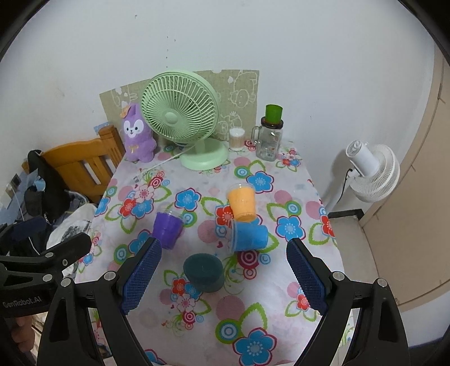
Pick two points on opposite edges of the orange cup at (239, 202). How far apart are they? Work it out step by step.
Real size ~ 6.2 cm
Edges: (229, 203), (255, 202)
Size in the image = sqrt((255 - 229)**2 + (203 - 202)**2) = 26 px
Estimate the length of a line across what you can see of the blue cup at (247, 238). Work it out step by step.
Real size ~ 5.9 cm
Edges: (245, 222), (249, 250)
Size in the image = sqrt((249 - 245)**2 + (250 - 222)**2) = 28 px
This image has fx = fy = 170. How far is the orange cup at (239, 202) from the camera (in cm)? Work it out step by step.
Distance from the camera = focal length * real size / size in the image = 170 * 6.2 / 26 = 40.5 cm
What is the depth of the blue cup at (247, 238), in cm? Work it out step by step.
Distance from the camera = focal length * real size / size in the image = 170 * 5.9 / 28 = 35.8 cm
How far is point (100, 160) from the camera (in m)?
0.667
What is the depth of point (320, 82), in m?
0.479
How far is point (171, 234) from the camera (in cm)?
36.9
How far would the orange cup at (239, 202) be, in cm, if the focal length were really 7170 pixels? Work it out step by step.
Distance from the camera = focal length * real size / size in the image = 7170 * 6.2 / 26 = 1709.8 cm
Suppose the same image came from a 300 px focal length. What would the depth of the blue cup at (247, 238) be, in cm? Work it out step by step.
Distance from the camera = focal length * real size / size in the image = 300 * 5.9 / 28 = 63.2 cm
